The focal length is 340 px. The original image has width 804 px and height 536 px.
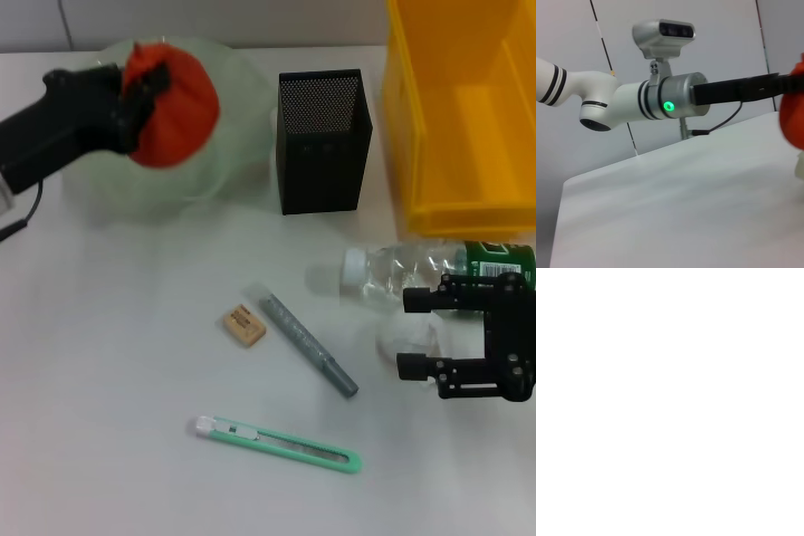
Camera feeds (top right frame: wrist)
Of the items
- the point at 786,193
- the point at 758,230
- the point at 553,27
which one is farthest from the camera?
the point at 553,27

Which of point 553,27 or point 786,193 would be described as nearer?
point 786,193

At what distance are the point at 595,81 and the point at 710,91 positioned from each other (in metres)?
0.201

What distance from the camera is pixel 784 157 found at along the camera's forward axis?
0.624 meters

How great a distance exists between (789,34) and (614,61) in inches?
16.50

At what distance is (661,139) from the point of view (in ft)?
2.961

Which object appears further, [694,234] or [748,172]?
[748,172]

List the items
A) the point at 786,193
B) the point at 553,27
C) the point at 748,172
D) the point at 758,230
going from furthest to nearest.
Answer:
the point at 553,27
the point at 748,172
the point at 786,193
the point at 758,230

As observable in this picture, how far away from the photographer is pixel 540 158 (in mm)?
841

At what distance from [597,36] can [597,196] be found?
380mm

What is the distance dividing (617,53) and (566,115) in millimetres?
197

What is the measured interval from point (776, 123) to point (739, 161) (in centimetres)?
23.4

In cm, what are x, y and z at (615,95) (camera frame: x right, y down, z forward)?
(-8.3, -5.9, 51.8)

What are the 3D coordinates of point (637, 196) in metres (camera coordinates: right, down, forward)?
(-0.059, 0.116, 0.625)

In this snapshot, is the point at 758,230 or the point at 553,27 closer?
the point at 758,230

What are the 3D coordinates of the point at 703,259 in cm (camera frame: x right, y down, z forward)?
(3.9, 14.7, 39.7)

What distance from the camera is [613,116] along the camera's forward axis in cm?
51.9

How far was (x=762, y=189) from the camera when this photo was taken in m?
0.530

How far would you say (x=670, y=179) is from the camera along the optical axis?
0.665 meters

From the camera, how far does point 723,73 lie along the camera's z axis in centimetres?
89.9

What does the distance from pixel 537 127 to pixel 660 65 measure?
474mm

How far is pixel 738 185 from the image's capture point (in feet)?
1.848

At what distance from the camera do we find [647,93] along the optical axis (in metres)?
0.473
